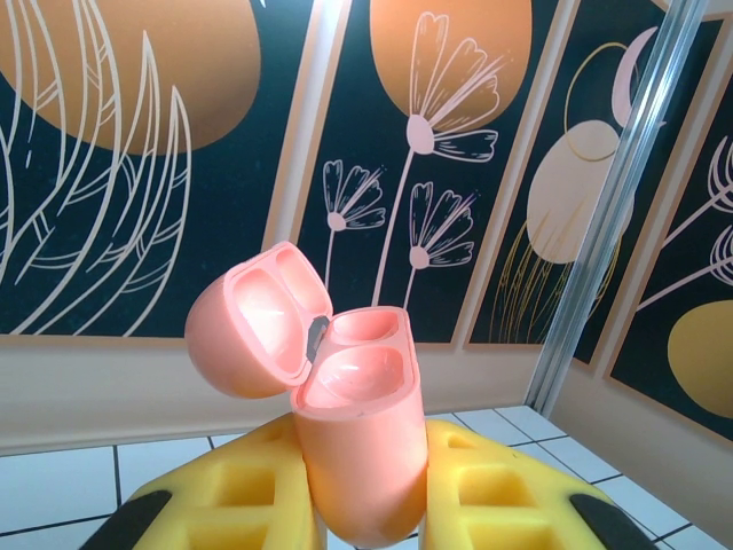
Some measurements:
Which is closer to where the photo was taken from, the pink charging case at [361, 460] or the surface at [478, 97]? pink charging case at [361, 460]
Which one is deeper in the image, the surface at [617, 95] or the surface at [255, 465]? surface at [617, 95]
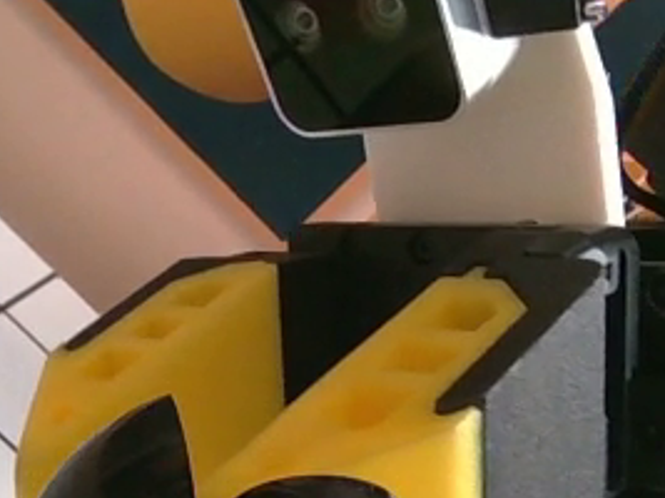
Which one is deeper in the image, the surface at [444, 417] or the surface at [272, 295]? surface at [272, 295]
